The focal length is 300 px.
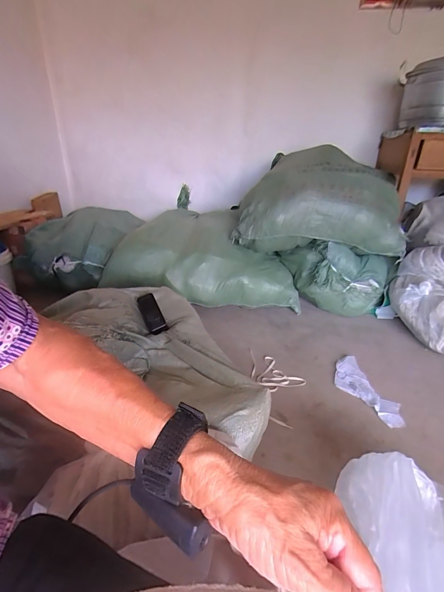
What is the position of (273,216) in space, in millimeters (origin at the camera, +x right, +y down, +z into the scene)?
(227, -351, 1337)

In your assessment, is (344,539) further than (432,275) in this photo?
No

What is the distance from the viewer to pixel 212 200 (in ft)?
7.253

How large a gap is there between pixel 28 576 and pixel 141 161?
7.570ft

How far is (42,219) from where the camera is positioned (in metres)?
1.686

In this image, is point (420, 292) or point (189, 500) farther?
point (420, 292)

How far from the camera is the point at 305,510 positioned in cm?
18.3

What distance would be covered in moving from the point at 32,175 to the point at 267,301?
210.1 cm

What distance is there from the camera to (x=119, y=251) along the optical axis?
143.8 cm

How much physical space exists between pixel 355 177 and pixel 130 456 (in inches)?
57.92

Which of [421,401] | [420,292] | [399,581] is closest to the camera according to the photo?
[399,581]

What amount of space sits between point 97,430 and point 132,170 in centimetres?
230.0

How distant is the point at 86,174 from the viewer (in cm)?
227.6

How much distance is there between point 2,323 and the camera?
0.216 m

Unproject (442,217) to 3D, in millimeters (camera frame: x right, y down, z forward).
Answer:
(999, -354, 1380)

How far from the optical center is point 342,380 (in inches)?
40.28

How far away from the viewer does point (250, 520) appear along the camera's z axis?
17.5cm

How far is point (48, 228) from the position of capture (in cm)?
165.6

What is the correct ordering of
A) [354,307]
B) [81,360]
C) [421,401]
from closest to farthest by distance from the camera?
[81,360] < [421,401] < [354,307]

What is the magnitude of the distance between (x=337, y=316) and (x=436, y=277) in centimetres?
43.8

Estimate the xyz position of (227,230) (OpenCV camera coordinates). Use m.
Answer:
(0.030, -0.338, 1.565)

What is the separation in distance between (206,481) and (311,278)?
4.146 ft
